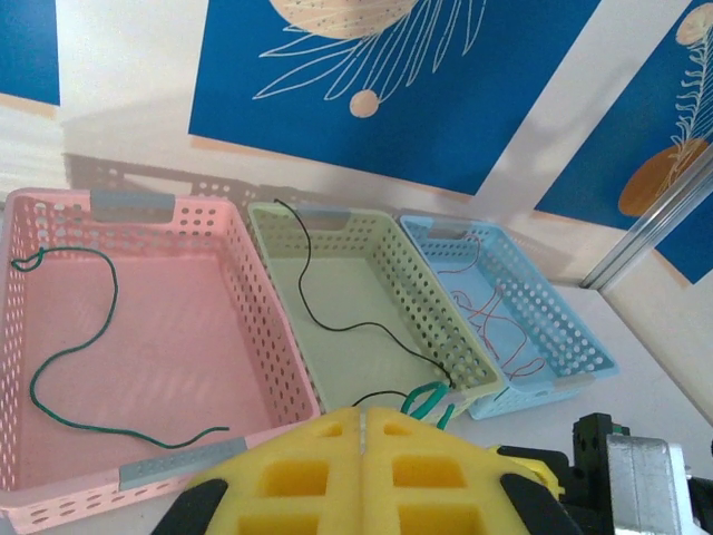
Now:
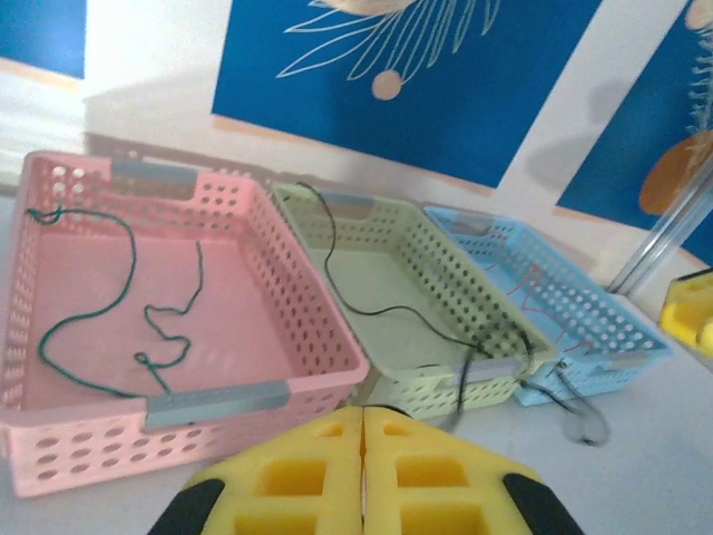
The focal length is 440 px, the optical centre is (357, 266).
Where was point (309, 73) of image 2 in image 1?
[285, 94]
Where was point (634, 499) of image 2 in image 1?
hidden
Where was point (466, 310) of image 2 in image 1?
[430, 327]
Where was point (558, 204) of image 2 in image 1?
[537, 208]
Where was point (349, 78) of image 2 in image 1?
[326, 98]
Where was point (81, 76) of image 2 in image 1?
[57, 102]
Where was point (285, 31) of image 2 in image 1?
[260, 56]
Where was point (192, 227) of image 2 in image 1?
[172, 246]
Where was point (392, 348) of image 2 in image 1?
[357, 366]
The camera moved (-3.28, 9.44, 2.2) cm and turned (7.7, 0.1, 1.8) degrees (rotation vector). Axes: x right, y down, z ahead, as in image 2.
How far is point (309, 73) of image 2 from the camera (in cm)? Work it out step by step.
Match in image 1: (285, 94)
Lens distortion: small
Without the rotation = (285, 94) rotated by (-7.7, -0.1, -1.8) degrees = (283, 161)
Shift in y = 161 - 73 = 88 px
Pixels from centre = 161 - 266 = -105 px
Depth = (focal length · move down - pixels from centre · move ahead) / shift = (440 · 9.44 - (-105) · 2.2) / 88 = (4153.6 - (-231)) / 88 = 4384.6 / 88 = 49.8 cm
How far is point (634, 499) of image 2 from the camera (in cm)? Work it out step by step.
Match in image 1: hidden, so can't triangulate
Estimated depth ≈ 40.6 cm
